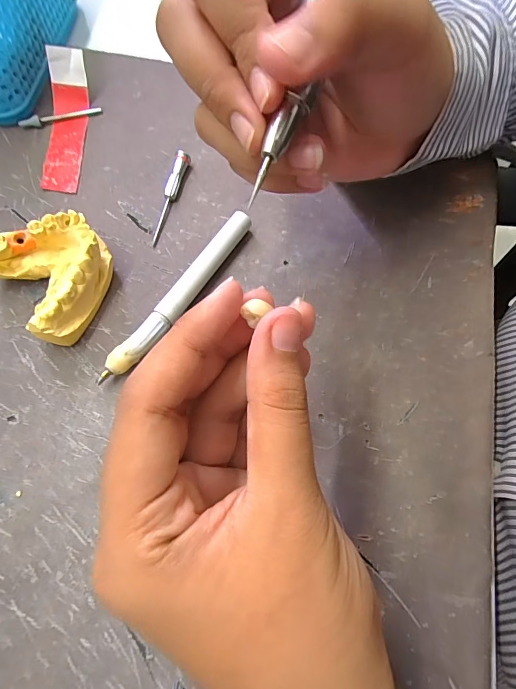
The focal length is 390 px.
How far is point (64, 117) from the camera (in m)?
0.234
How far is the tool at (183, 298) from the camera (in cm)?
19.6
